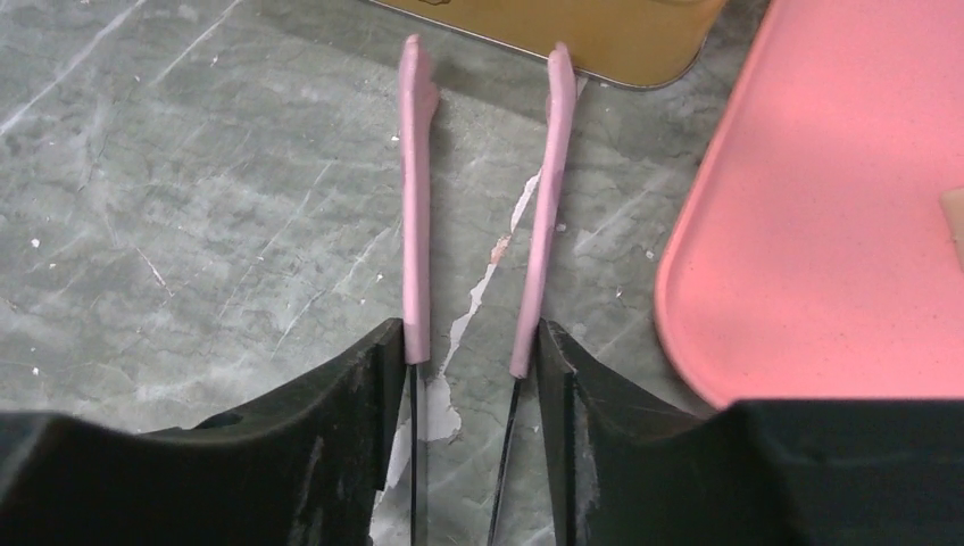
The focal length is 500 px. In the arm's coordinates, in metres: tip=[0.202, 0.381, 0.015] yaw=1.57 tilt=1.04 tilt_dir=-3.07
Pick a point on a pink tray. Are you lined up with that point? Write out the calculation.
Pink tray: at (812, 278)
Going straight down, the gripper lands at: (475, 333)
Gap right in the image ≈ 0.103 m
Gap up in the image ≈ 0.016 m
Image right, in the arm's axes = (cos(yaw), sin(yaw)) = (cos(1.57), sin(1.57)) = (0.001, 1.000)
Image up, in the arm's axes = (-sin(yaw), cos(yaw)) = (-1.000, 0.001)
Move = gap right * image right + gap up * image up = 0.103 * (0.001, 1.000) + 0.016 * (-1.000, 0.001) = (-0.016, 0.103) m
Goal = tip + move = (0.202, 0.381) + (-0.016, 0.103) = (0.186, 0.484) m
Length of the move = sqrt((-0.016)^2 + 0.103^2) = 0.104 m
Lined up (within 0.02 m)? 0.104 >= 0.02, so no
